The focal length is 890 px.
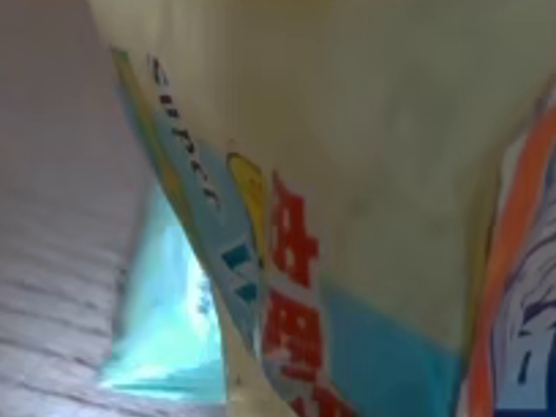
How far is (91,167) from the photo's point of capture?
17.9 cm

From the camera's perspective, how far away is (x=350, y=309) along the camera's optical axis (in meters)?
0.072

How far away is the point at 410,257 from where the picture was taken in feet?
0.228

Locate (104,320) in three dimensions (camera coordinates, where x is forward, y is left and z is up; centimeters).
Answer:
(18.8, 3.5, -2.3)

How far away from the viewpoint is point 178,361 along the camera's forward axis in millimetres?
187

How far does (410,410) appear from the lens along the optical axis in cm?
7.2

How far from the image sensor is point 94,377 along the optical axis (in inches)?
7.52

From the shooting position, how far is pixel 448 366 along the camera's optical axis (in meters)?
0.071

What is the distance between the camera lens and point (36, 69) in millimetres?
174

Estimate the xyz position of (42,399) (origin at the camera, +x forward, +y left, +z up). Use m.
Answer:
(0.192, 0.048, -0.039)

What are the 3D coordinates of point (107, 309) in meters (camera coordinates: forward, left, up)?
(0.187, 0.034, -0.020)

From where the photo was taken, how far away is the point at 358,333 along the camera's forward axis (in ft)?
0.235
